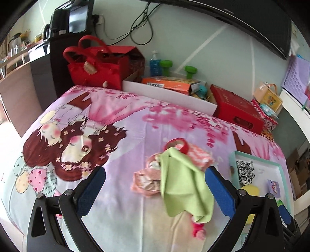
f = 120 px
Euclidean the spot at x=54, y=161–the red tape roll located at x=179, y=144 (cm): 30.1
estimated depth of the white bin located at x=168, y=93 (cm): 44.4
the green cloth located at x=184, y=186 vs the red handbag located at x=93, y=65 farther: red handbag
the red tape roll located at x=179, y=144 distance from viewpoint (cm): 27.4
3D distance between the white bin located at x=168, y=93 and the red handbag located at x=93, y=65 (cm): 33.5
